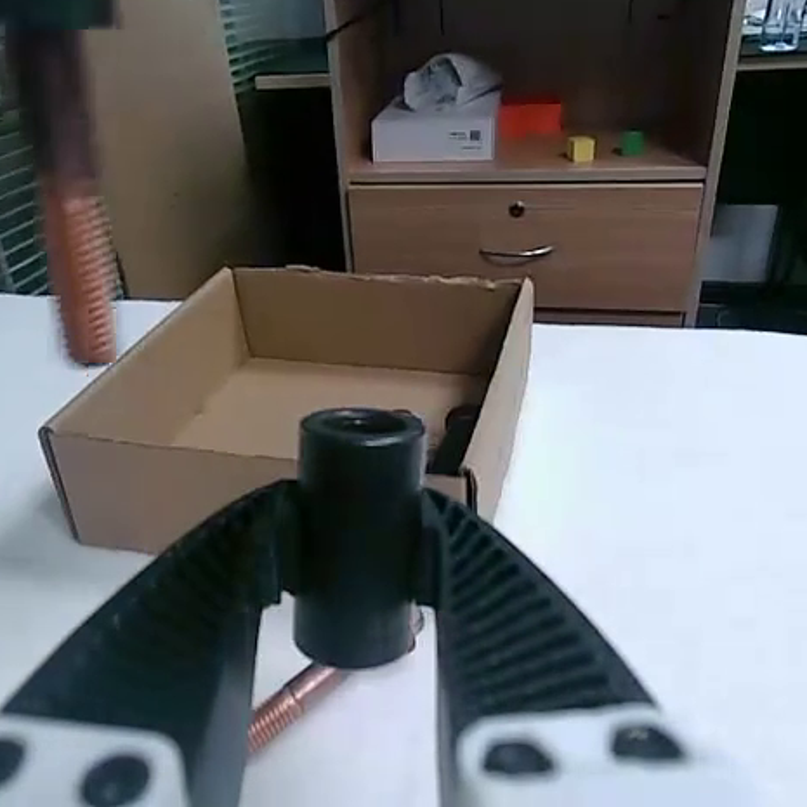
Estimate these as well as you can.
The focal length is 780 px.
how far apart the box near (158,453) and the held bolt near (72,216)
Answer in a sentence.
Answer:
The distance from the box to the held bolt is 6.0 inches.
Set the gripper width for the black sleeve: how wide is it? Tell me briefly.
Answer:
Edge to edge, the black sleeve spans 0.8 inches.
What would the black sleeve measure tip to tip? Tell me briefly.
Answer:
Physically, the black sleeve is about 1.7 inches in length.
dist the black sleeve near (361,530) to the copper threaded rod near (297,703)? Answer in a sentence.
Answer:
A straight line from the black sleeve to the copper threaded rod would be 4.7 inches long.
